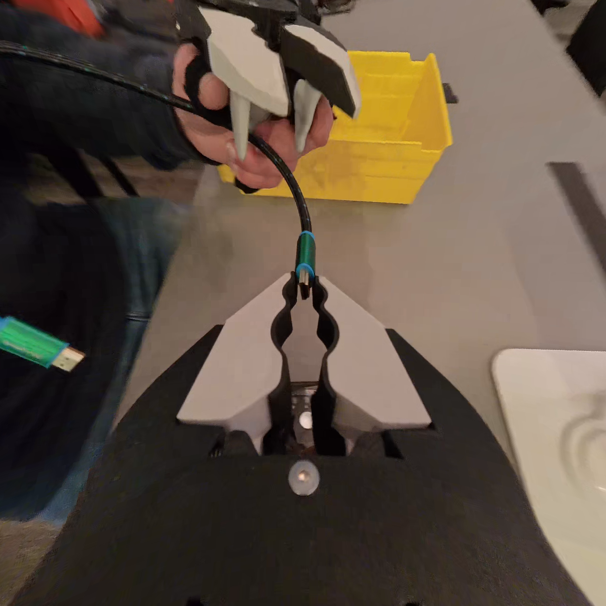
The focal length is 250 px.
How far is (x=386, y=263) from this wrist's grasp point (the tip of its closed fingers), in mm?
228

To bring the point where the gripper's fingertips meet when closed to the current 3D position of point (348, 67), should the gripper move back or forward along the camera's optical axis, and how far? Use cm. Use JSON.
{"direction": "back", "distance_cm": 1.9}

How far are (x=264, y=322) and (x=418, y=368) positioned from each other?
0.055 meters

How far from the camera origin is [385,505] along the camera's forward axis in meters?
0.046

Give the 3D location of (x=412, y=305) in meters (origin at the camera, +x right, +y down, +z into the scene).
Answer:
(0.137, 0.003, 0.319)

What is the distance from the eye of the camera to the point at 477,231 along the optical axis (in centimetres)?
36.6

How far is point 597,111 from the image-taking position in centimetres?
48.3

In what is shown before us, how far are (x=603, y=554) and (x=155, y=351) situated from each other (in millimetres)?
462

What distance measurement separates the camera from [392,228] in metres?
0.372

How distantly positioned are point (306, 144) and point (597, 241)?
17.36 inches

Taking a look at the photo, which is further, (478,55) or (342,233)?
(478,55)

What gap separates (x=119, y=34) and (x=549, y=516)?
3667mm

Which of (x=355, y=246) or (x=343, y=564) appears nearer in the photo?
(x=343, y=564)

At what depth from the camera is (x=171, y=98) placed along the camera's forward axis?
154 millimetres

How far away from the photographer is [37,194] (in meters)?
1.377

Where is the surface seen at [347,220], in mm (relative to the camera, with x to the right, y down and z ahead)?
(66, -123, 380)

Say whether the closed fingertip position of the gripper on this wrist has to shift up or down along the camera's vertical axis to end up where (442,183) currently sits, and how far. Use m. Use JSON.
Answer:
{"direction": "up", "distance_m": 0.178}

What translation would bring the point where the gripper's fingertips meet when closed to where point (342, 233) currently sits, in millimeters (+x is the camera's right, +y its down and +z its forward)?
(57, -87, 219)

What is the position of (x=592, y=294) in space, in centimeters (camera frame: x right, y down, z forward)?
(36.5, -1.1, 32.0)

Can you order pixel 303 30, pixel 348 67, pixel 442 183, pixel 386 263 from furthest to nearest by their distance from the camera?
pixel 442 183 → pixel 386 263 → pixel 303 30 → pixel 348 67

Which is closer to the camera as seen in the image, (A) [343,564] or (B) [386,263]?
(A) [343,564]

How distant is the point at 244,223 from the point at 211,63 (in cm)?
25.7

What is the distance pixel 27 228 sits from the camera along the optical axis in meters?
0.282

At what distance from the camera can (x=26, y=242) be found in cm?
27.3

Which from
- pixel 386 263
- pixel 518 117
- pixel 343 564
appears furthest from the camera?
pixel 518 117

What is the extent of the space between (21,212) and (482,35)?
1008mm

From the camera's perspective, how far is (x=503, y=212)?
1.248ft
